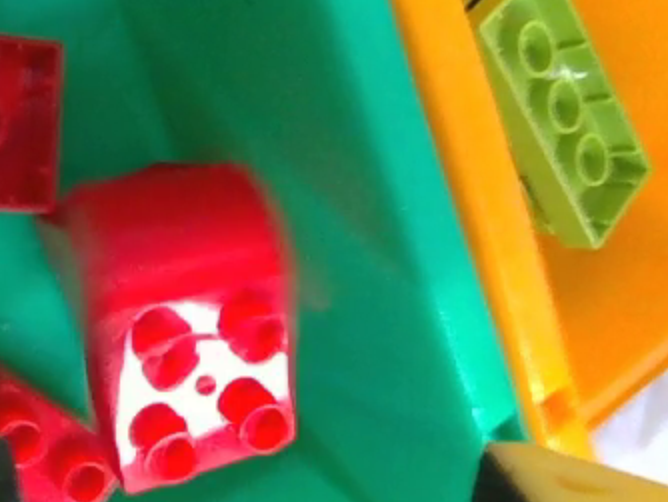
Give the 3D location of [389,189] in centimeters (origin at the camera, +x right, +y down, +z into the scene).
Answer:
(0.8, -0.9, 11.7)

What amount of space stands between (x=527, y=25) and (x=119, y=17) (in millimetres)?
92

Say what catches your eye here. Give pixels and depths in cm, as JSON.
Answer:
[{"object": "green bin", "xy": [367, 105], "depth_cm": 11.2}, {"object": "red brick", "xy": [189, 325], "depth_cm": 13.5}]

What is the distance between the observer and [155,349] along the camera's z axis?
5.23 inches

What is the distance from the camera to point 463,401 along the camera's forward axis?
0.424 ft

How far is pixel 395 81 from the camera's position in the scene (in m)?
0.113

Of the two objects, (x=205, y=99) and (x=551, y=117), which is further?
(x=551, y=117)

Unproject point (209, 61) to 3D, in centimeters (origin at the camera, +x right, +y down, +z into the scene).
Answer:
(-2.3, -3.6, 14.4)

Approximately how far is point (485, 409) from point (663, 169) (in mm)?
130

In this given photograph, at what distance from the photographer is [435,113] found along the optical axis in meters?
0.118

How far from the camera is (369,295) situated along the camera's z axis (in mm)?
137

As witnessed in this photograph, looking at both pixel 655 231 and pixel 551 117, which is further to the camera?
pixel 655 231

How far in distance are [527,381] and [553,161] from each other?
0.241 ft

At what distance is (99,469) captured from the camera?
152 mm

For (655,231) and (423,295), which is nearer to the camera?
(423,295)

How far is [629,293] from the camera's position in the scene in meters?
0.229

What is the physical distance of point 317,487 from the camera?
189 mm

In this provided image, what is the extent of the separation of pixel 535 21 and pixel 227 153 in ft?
0.260
